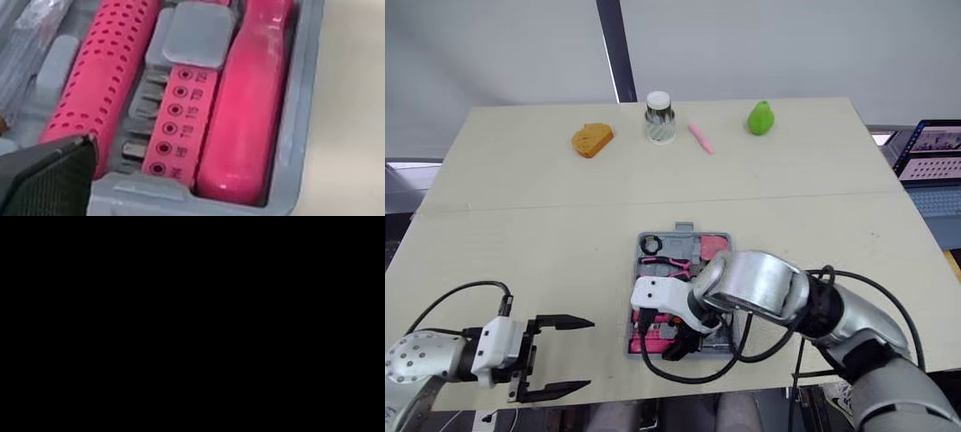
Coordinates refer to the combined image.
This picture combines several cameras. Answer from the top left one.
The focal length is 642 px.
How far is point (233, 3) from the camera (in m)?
0.251
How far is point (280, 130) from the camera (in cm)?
20.7
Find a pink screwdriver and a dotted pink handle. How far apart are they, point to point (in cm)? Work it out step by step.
Pink screwdriver: pixel (251, 93), depth ≈ 21.1 cm
Dotted pink handle: pixel (111, 60), depth ≈ 21.7 cm
Difference across the image ≈ 4.9 cm
Depth difference = 21.7 − 21.1 = 0.6 cm
Straight-line distance = √(difference across the image² + depth difference²) = √(4.9² + 0.6²) = 4.9 cm
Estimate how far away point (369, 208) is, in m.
0.215
